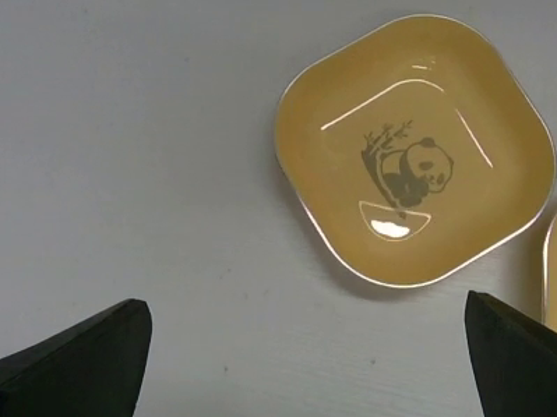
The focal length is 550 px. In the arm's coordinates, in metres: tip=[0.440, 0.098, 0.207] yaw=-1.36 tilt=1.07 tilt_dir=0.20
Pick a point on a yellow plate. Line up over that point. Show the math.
Yellow plate: at (415, 147)
Where the gripper would land: (315, 329)
Offset right in the image ≈ 0.062 m
Offset up in the image ≈ 0.110 m
Image right, in the arm's axes = (cos(yaw), sin(yaw)) = (cos(-1.36), sin(-1.36)) = (0.209, -0.978)
Image up, in the arm's axes = (-sin(yaw), cos(yaw)) = (0.978, 0.209)
Move = offset right × image right + offset up × image up = 0.062 × (0.209, -0.978) + 0.110 × (0.978, 0.209) = (0.121, -0.038) m
Target = tip + move = (0.440, 0.098) + (0.121, -0.038) = (0.561, 0.060) m
Distance to move = √(0.121² + (-0.038)²) = 0.127 m
Lined up before moving (within 0.02 m)? 0.127 ≥ 0.02, so no
